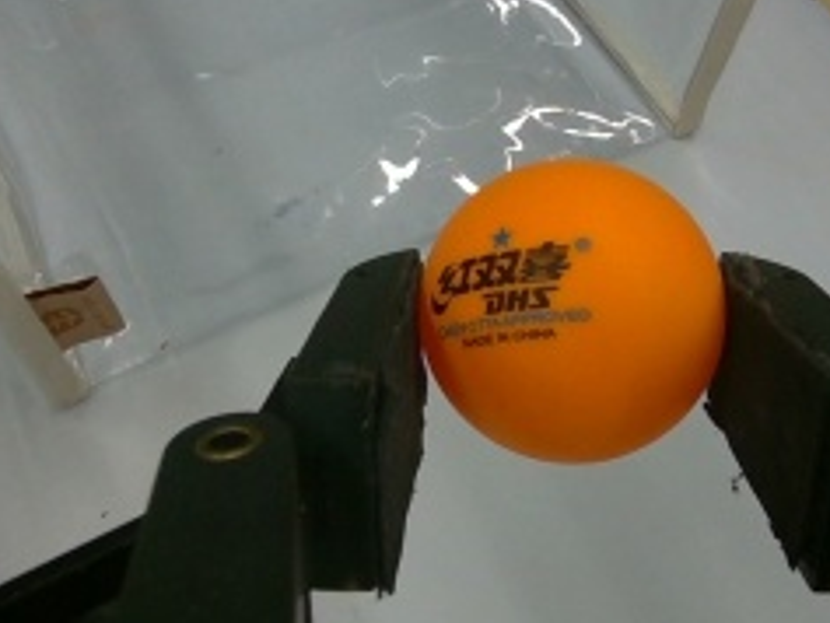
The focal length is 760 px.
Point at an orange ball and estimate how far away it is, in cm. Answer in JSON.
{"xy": [572, 288], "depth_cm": 6.9}
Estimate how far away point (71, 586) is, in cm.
6.4
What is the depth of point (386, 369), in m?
0.073
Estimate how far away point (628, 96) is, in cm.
31.8
